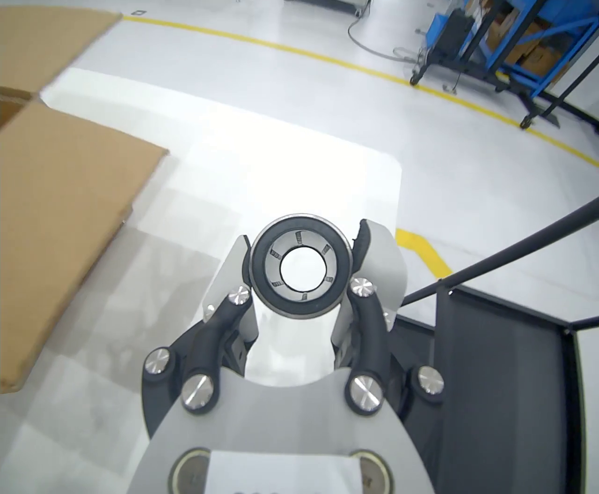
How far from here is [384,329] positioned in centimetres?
7.3

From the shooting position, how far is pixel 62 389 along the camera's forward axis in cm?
20.5

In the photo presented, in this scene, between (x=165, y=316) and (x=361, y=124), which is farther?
(x=361, y=124)

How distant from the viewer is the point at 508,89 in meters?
1.752

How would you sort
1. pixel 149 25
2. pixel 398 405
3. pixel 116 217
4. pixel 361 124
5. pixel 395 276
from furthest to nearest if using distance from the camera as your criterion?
pixel 149 25 > pixel 361 124 > pixel 116 217 > pixel 395 276 > pixel 398 405

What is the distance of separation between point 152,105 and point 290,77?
1622 mm

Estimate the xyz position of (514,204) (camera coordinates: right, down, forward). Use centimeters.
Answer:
(139.2, -22.4, 128.1)

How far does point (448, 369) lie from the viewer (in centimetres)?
43.2

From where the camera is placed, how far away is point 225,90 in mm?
1491

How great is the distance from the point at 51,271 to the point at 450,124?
216.0cm

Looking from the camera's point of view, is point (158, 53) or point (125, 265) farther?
point (158, 53)

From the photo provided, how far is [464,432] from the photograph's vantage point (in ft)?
1.261

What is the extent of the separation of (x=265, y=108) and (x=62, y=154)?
5.031ft

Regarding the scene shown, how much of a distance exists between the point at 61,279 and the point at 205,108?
378 mm

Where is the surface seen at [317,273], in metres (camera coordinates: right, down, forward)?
(0.033, 0.042, 0.281)

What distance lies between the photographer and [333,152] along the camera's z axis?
373 mm

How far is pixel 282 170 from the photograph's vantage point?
344 millimetres
